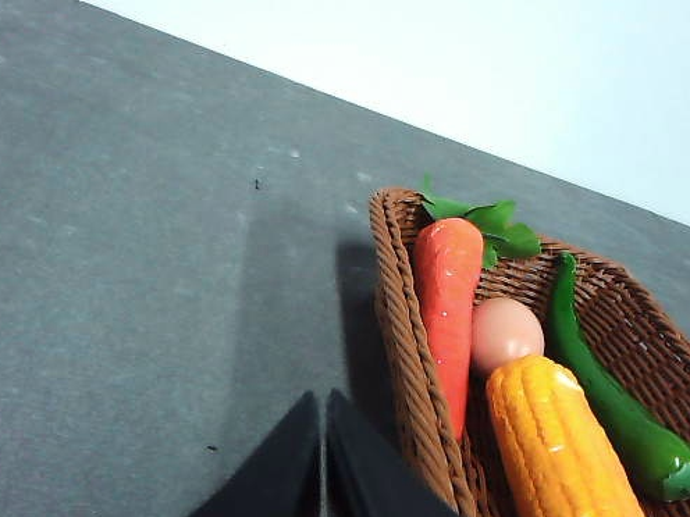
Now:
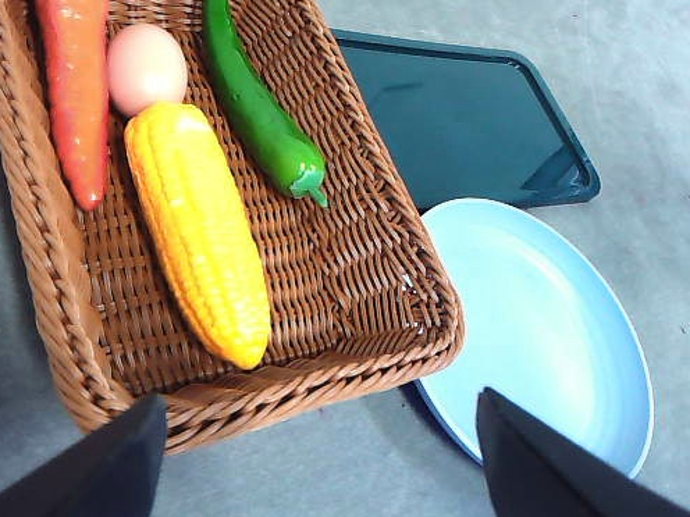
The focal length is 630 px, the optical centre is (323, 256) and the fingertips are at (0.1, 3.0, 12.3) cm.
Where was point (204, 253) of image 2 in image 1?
[592, 508]
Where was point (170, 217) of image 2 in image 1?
[548, 462]
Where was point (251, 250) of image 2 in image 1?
out of view
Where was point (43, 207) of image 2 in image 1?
[440, 404]
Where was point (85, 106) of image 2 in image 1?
[455, 351]
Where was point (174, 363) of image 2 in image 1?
out of view
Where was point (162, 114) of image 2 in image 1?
[537, 362]
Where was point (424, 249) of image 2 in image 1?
out of view
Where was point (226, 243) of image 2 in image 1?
[617, 503]
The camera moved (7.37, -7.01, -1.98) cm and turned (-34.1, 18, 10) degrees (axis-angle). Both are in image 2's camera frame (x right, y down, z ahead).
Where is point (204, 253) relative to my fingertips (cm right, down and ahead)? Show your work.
Match in image 1: (592, 508)
Lens distortion: small
Corrected for the turn = (592, 508) rotated by (34.1, -18, -10) degrees = (374, 85)
Shift in x = 374 - 204 = 170 px
Pixels from centre = 374 - 323 = 51 px
Depth = (focal length * move right - pixels from centre * move ahead) / shift = (630 * 7.37 - 51 * (-1.98)) / 170 = (4643.1 - (-100.98)) / 170 = 4744.08 / 170 = 27.9 cm
Right of the camera = (x - centre x) * depth / focal length = (204 - 323) * 27.9 / 630 = -5.3 cm
Down from the camera = (y - centre y) * depth / focal length = (253 - 256) * 27.9 / 630 = -0.1 cm
Offset = (right, down, depth) - fingertips = (-5.3, -0.1, 27.9) - (0.1, 3.0, 12.3) = (-5.4, -3.1, 15.6) cm
Between the fingers? no
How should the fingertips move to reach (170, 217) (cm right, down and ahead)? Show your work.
Match in image 1: (548, 462)
Lens distortion: small
Corrected for the turn = (548, 462) rotated by (34.1, -18, -10) degrees = (334, 50)
Shift in y = 50 - 217 = -167 px
Pixels from centre = 50 - 256 = -206 px
Depth = (focal length * move down - pixels from centre * move ahead) / shift = (630 * (-7.01) - (-206) * (-1.98)) / (-167) = (-4416.3 - 407.88) / (-167) = -4824.18 / (-167) = 28.9 cm
Right of the camera = (x - centre x) * depth / focal length = (170 - 323) * 28.9 / 630 = -7.0 cm
Down from the camera = (y - centre y) * depth / focal length = (217 - 256) * 28.9 / 630 = -1.8 cm
Offset = (right, down, depth) - fingertips = (-7.0, -1.8, 28.9) - (0.1, 3.0, 12.3) = (-7.1, -4.8, 16.6) cm
Between the fingers? no
